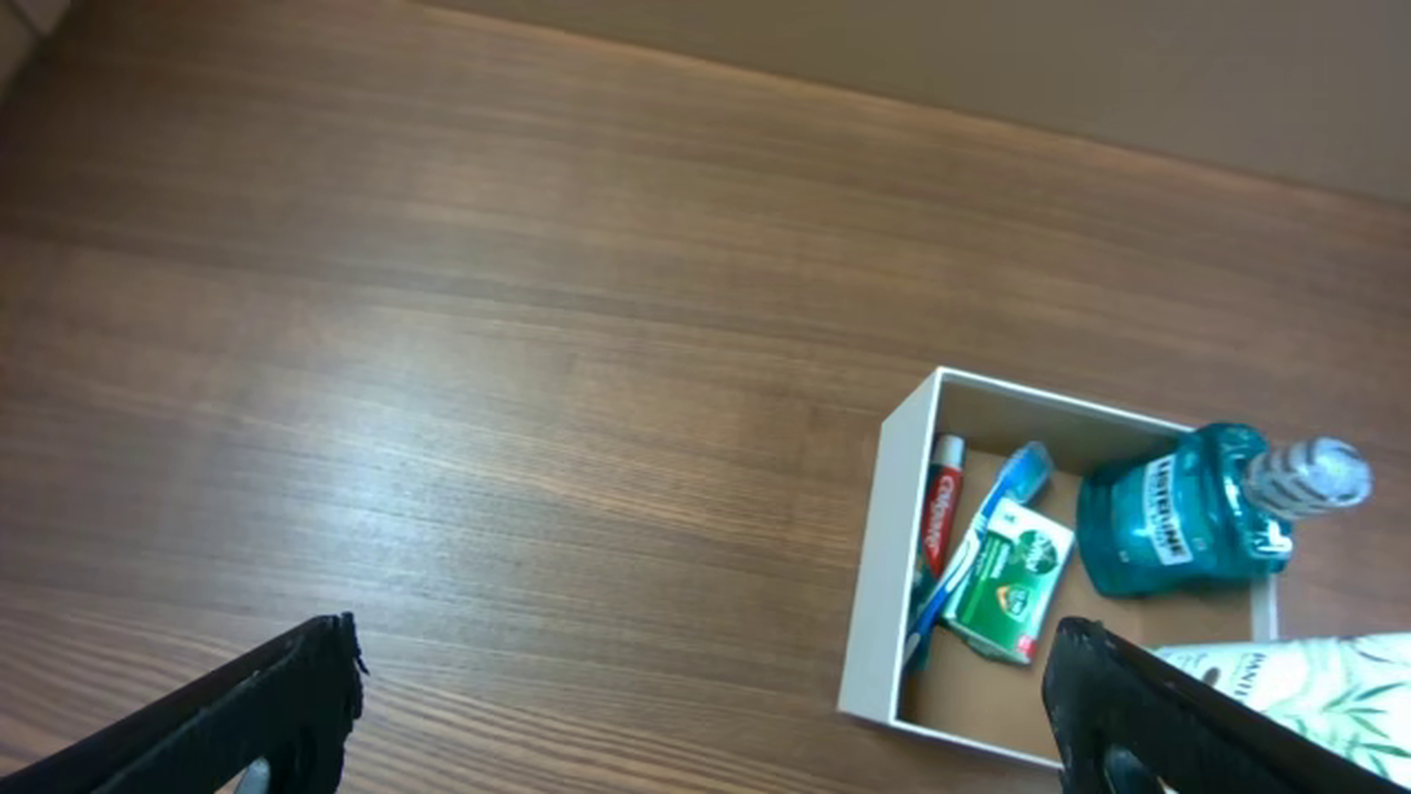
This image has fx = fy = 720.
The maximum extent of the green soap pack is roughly 9.2 cm.
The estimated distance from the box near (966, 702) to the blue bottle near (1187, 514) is 16.5 cm.
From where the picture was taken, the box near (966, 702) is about 42.8 cm away.
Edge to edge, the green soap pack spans 4.7 cm.
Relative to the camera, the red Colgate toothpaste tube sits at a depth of 46.2 cm.
